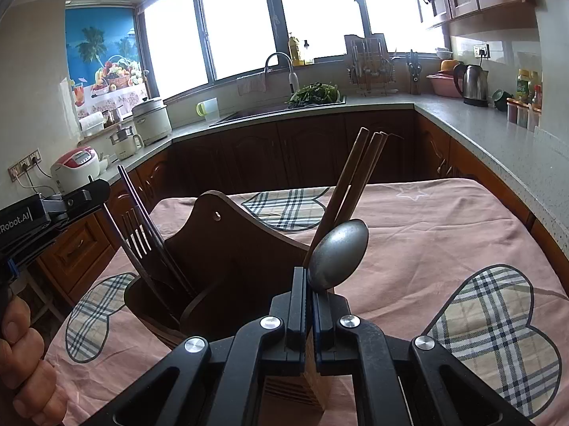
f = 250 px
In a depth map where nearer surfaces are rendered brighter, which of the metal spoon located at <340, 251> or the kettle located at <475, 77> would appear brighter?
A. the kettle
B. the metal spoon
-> B.
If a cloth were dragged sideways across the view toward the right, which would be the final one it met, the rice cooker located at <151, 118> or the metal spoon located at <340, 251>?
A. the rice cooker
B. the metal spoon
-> B.
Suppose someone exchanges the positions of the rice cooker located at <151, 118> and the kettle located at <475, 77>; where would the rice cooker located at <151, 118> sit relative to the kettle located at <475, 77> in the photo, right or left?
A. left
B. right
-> B.
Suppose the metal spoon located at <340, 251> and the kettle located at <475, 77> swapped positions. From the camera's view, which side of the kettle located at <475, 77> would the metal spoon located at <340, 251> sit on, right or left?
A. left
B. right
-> B.
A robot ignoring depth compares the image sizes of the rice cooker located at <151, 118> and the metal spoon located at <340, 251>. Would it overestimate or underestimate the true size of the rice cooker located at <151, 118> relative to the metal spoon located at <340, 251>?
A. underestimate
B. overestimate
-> A.
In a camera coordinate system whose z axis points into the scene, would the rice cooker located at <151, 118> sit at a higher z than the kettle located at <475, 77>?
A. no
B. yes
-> B.
